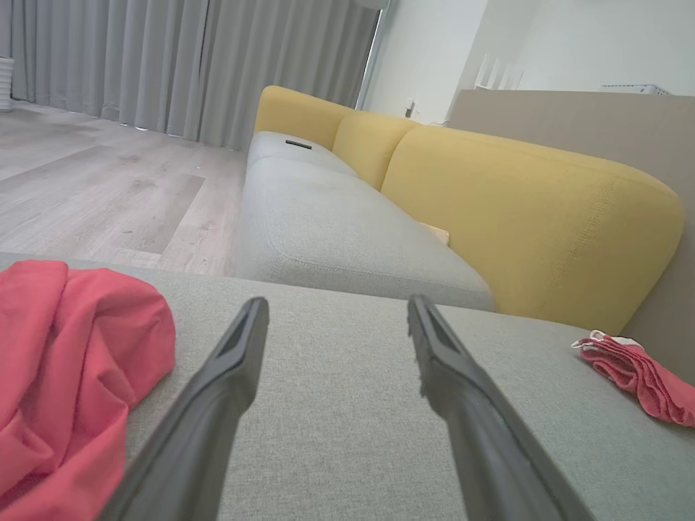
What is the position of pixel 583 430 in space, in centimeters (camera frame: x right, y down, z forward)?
(23.5, 17.0, 34.5)

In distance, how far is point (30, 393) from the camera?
168 mm

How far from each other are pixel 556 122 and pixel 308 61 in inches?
109.64

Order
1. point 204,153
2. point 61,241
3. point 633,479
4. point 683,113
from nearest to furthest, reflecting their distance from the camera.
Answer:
point 633,479 < point 683,113 < point 61,241 < point 204,153

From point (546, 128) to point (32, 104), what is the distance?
383.4 centimetres

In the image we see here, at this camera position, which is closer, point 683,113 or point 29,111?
point 683,113

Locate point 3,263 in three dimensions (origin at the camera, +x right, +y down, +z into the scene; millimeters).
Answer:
(-367, 2, 353)

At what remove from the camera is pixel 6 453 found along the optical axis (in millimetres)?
137

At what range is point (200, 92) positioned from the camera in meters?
3.265

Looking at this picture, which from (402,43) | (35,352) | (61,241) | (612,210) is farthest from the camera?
(402,43)

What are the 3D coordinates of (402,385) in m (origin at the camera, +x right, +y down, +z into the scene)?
(0.052, 0.117, 0.327)

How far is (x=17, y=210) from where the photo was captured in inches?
46.15

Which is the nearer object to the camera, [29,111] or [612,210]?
[612,210]

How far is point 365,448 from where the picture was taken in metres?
0.252

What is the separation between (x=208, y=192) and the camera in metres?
2.007

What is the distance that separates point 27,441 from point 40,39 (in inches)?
159.38

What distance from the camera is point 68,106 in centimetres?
302.6

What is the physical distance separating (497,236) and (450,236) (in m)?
0.201

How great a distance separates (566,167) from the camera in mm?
819

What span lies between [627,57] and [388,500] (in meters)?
1.737

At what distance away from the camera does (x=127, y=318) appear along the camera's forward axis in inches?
8.78

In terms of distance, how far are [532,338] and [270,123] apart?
2654 millimetres

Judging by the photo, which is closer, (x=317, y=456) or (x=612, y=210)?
(x=317, y=456)
